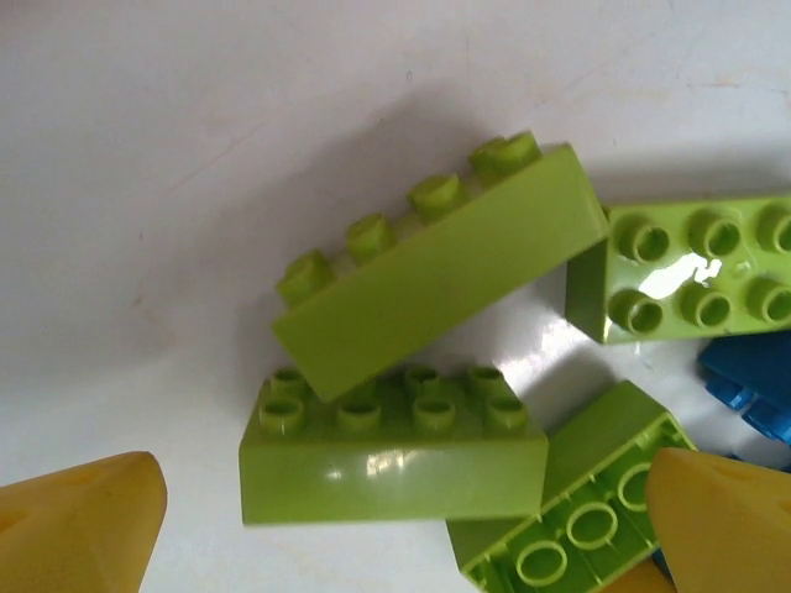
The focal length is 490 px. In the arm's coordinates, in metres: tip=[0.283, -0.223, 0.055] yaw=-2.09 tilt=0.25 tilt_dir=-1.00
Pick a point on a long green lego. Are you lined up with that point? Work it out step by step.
Long green lego: at (422, 444)
Where the gripper would land: (401, 462)
Gap right in the image ≈ 0.005 m
Gap up in the image ≈ 0.004 m
Image right, in the arm's axes = (cos(yaw), sin(yaw)) = (cos(-2.09), sin(-2.09)) = (-0.496, -0.868)
Image up, in the arm's axes = (-sin(yaw), cos(yaw)) = (0.868, -0.496)
Move = gap right × image right + gap up × image up = 0.005 × (-0.496, -0.868) + 0.004 × (0.868, -0.496) = (0.001, -0.006) m
Goal = tip + move = (0.283, -0.223) + (0.001, -0.006) = (0.284, -0.229) m
Distance to move = √(0.001² + (-0.006)²) = 0.006 m
Lined up (within 0.02 m)? 0.006 < 0.02, so yes
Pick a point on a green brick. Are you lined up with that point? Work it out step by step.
Green brick: at (476, 237)
Where the gripper would land: (401, 462)
Gap right in the image ≈ 0.014 m
Gap up in the image ≈ 0.046 m
Image right, in the arm's axes = (cos(yaw), sin(yaw)) = (cos(-2.09), sin(-2.09)) = (-0.496, -0.868)
Image up, in the arm's axes = (-sin(yaw), cos(yaw)) = (0.868, -0.496)
Move = gap right × image right + gap up × image up = 0.014 × (-0.496, -0.868) + 0.046 × (0.868, -0.496) = (0.033, -0.035) m
Goal = tip + move = (0.283, -0.223) + (0.033, -0.035) = (0.316, -0.258) m
Distance to move = √(0.033² + (-0.035)²) = 0.048 m
Lined up (within 0.02 m)? 0.048 ≥ 0.02, so no
